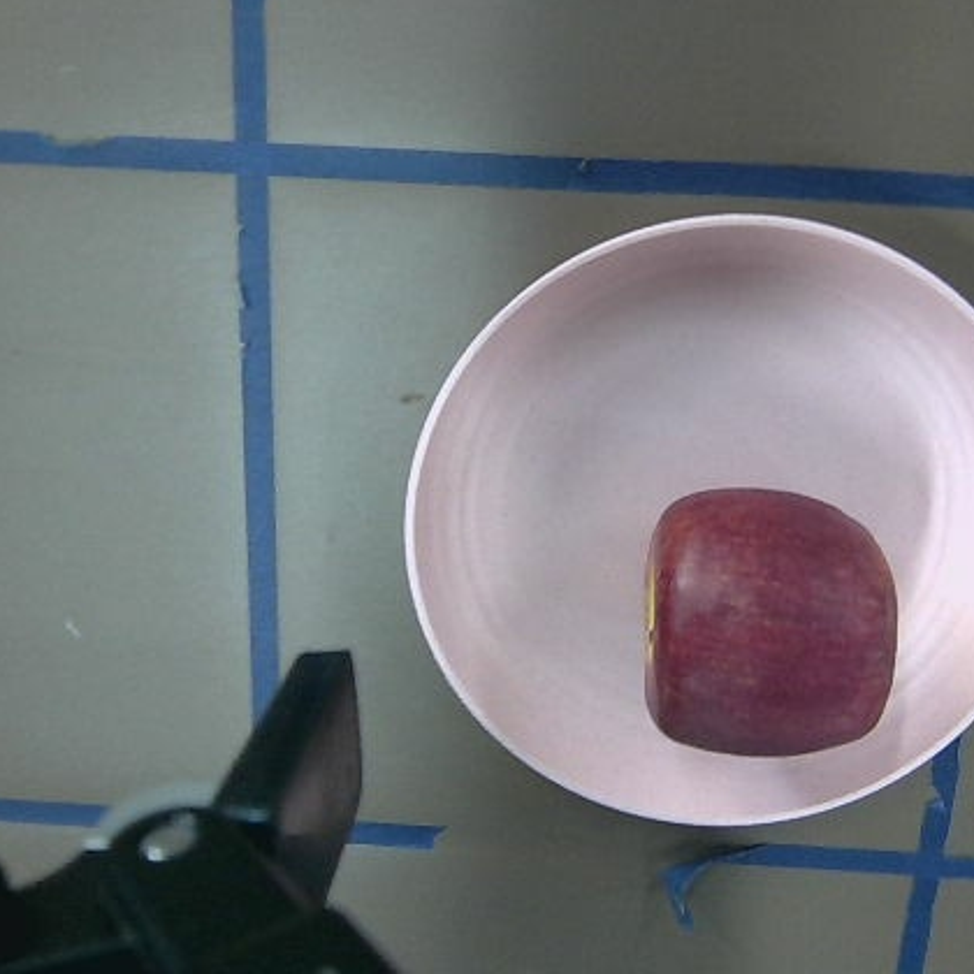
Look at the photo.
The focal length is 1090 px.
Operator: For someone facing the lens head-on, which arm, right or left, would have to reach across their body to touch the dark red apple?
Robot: right
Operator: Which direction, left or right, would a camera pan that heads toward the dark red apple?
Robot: right
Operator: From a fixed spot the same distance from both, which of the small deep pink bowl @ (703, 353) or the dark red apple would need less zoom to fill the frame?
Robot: the small deep pink bowl
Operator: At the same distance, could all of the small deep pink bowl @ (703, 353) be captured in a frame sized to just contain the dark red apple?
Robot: no
